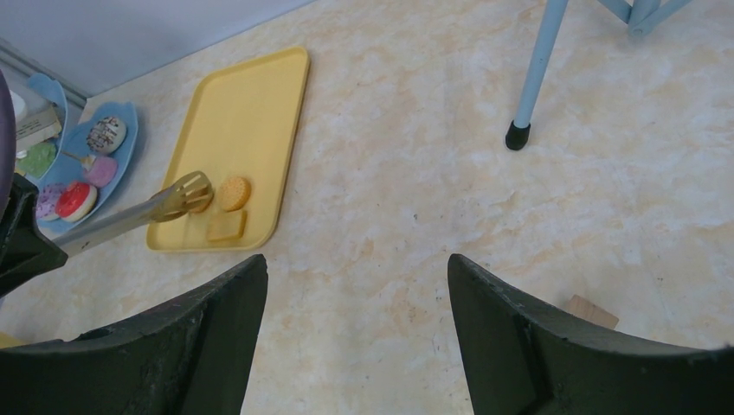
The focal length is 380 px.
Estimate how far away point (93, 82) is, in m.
0.791
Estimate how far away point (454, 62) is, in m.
0.424
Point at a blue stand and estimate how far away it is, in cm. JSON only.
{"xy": [131, 139], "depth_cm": 63.2}
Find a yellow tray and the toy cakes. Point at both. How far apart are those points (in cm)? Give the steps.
Yellow tray: at (242, 113), depth ≈ 54.9 cm
Toy cakes: at (72, 199), depth ≈ 59.4 cm
Gap in the image plane ≈ 31.7 cm
Depth gap = 59.4 - 54.9 = 4.5 cm
Distance = √(gap in the image plane² + depth gap²) = √(31.7² + 4.5²) = 32.0 cm
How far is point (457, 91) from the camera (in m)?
0.408
